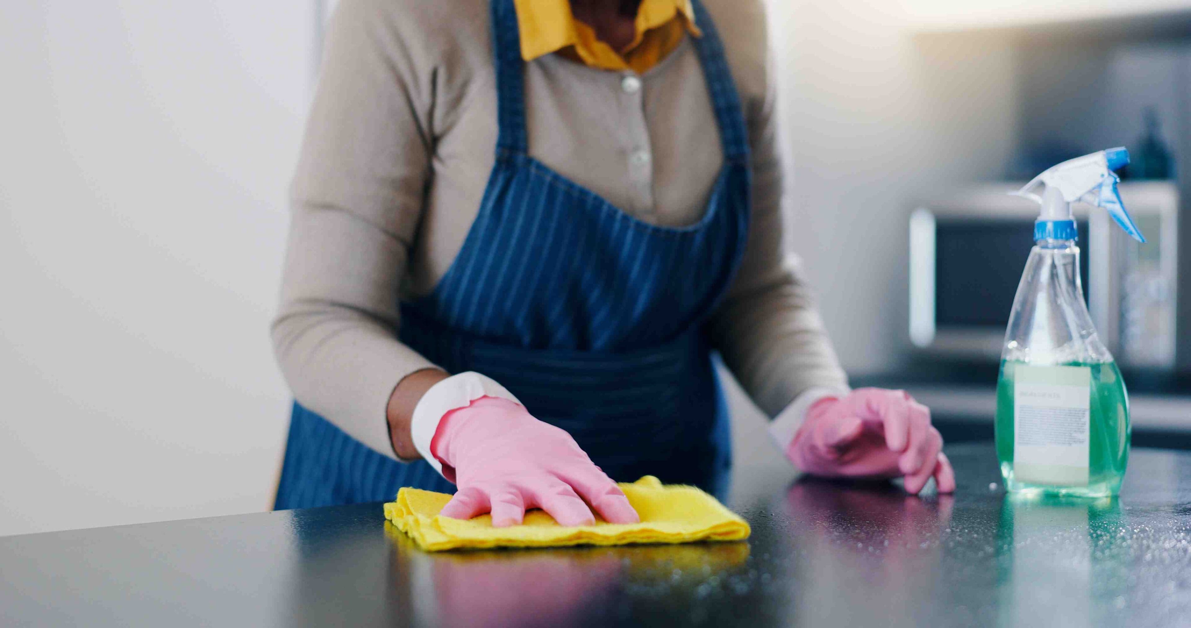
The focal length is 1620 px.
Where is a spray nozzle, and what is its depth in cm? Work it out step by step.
Position in the image: (1083, 189)
Opposite edges: (1014, 193), (1116, 187)
Size in the image = √((1116 − 1014)² + (193 − 187)²) = 102 px
True size ≈ 8.2 cm
Depth = focal length × true size ÷ size in the image = 1620 × 8.2 ÷ 102 = 130.2 cm
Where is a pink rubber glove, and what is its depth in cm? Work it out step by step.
Position in the image: (521, 469)
Opposite edges: (435, 435), (637, 518)
Size in the image = √((637 − 435)² + (518 − 435)²) = 218 px
True size ≈ 16.3 cm
Depth = focal length × true size ÷ size in the image = 1620 × 16.3 ÷ 218 = 121.1 cm
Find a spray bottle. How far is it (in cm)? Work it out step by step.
Position in the image: (1063, 350)
Opposite edges: (1058, 493), (1070, 160)
Size in the image = √((1070 − 1058)² + (493 − 160)²) = 333 px
True size ≈ 26.8 cm
Depth = focal length × true size ÷ size in the image = 1620 × 26.8 ÷ 333 = 130.4 cm
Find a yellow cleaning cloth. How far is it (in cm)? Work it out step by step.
Position in the image: (546, 533)
Opposite edges: (388, 518), (746, 522)
Size in the image = √((746 − 388)² + (522 − 518)²) = 358 px
True size ≈ 25.0 cm
Depth = focal length × true size ÷ size in the image = 1620 × 25.0 ÷ 358 = 113.1 cm
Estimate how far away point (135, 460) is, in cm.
251.4
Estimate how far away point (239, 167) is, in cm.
266.5
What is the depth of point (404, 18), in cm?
152.9
